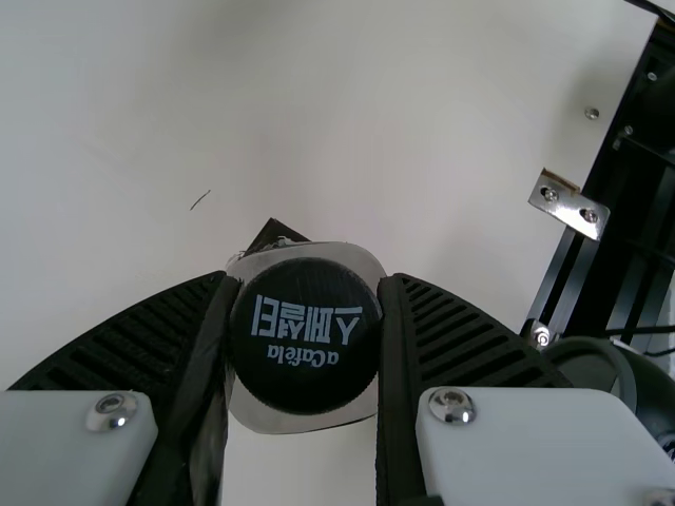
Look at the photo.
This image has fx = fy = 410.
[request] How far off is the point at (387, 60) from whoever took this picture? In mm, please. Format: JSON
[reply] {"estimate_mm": 380}
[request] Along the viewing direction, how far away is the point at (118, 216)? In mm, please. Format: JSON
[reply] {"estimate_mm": 325}
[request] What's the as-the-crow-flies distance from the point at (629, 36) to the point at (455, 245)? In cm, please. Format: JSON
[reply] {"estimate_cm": 29.8}
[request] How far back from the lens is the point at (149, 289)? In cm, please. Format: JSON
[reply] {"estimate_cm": 31.4}
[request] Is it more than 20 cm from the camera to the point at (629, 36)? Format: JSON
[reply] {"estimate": true}
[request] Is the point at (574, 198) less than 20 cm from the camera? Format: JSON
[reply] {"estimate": false}
